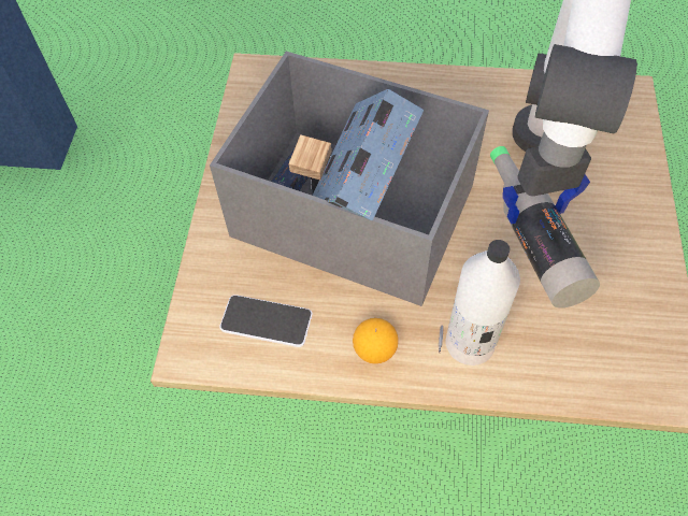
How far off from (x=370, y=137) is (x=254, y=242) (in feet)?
1.181

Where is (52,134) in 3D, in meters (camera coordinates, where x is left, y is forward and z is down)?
(1.006, 2.475, -0.424)

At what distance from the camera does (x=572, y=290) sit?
1066 mm

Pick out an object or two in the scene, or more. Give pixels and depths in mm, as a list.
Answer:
- box [369, 153]: 1145 mm
- phone [267, 320]: 1299 mm
- bottle [482, 304]: 1069 mm
- block [310, 157]: 1264 mm

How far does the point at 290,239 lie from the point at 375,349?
0.264 meters

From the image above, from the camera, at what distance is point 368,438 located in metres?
2.029

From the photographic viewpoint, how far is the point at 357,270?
130.6 cm

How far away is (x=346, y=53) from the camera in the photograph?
2.848 m

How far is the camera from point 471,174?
4.462 ft

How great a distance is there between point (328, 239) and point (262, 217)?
5.09 inches

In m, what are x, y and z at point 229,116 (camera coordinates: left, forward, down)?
(0.251, 1.573, -0.310)

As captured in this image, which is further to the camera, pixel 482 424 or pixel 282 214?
pixel 482 424

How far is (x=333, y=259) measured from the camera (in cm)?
130.9

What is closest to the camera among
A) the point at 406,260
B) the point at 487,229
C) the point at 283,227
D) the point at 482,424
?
the point at 406,260

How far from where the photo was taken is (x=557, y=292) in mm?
1059

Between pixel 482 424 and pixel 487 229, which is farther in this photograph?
pixel 482 424

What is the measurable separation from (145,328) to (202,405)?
1.061ft

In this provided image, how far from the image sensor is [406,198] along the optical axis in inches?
56.83
